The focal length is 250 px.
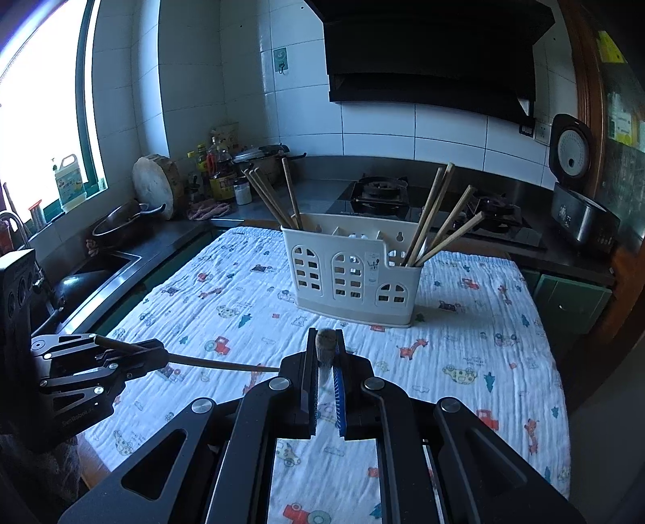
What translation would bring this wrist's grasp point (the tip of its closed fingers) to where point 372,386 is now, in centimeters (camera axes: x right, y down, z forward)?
(1.6, 0.2, -5.1)

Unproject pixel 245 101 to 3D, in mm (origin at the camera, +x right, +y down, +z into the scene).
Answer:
(-405, -916, 1037)

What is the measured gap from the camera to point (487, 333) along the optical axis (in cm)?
32.5

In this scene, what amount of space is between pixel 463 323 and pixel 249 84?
1.373 meters

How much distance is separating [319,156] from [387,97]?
0.436 metres

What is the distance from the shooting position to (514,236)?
62.2 cm

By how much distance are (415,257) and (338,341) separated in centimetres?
21.4

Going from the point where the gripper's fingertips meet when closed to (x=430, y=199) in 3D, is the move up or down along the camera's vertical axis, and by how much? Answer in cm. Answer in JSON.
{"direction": "up", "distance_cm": 11.4}

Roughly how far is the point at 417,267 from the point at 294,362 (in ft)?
0.809

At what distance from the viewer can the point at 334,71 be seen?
30.37 inches

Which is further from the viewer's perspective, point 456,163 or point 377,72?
point 456,163

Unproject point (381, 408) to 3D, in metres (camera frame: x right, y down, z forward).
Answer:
(0.019, 0.042, 0.069)

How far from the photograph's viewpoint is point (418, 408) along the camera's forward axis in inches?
2.83

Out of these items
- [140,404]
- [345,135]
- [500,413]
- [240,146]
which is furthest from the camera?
[240,146]

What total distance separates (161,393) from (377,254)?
35.5 cm

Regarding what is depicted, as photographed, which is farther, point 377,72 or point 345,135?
point 345,135

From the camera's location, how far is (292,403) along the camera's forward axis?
0.075 meters

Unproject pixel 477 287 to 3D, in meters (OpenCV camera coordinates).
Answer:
(0.302, 0.026, 0.416)

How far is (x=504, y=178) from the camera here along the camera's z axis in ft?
2.726

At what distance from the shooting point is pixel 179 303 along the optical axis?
43.2cm

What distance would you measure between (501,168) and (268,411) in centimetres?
124.0

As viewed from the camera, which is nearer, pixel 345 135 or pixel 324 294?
pixel 324 294

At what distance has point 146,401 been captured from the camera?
0.833 feet

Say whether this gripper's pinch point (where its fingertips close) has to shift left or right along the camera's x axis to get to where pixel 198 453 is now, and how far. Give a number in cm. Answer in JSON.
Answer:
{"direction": "left", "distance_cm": 3.4}

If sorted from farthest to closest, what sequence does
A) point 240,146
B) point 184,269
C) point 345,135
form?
point 240,146, point 345,135, point 184,269

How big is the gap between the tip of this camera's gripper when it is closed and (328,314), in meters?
0.261

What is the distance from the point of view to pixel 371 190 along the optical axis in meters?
0.826
